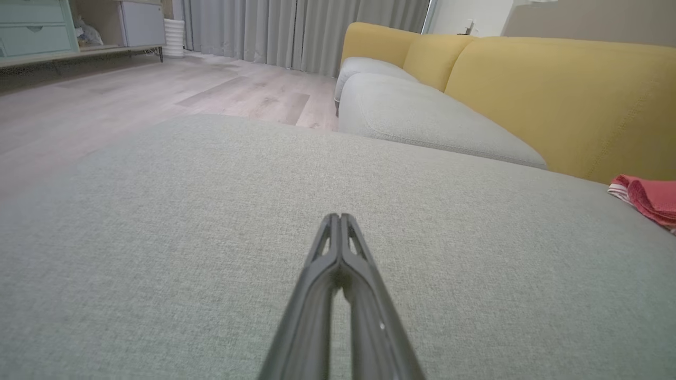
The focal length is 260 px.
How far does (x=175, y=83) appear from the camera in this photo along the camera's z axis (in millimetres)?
1898

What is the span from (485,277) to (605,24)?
139.0cm

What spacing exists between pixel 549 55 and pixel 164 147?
1146 mm

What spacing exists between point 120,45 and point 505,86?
2689 mm

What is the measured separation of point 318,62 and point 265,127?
3463 millimetres

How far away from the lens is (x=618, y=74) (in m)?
0.603

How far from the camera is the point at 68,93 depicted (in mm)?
1387

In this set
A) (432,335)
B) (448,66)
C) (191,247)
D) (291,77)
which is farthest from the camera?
(291,77)

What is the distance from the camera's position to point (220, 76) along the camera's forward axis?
234.7 cm

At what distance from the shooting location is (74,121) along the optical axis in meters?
1.120

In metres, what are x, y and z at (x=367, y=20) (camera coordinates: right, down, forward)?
(0.369, -2.259, 3.170)

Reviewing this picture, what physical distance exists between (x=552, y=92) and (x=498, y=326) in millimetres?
939

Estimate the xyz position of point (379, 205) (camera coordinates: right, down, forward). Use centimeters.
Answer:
(4.2, 0.5, 26.3)

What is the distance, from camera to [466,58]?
1.376 meters

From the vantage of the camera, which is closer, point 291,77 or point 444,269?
point 444,269

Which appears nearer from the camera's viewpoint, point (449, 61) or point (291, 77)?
point (449, 61)

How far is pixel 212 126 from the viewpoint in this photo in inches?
15.40

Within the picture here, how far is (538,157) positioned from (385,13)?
3.265m

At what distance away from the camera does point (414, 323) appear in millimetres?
170

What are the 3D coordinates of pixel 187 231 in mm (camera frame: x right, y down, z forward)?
(-116, 24, 198)

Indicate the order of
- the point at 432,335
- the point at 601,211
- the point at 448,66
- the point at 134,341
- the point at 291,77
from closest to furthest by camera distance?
the point at 134,341 < the point at 432,335 < the point at 601,211 < the point at 448,66 < the point at 291,77

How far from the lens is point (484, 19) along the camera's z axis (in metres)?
1.799

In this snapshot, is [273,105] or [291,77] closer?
[273,105]
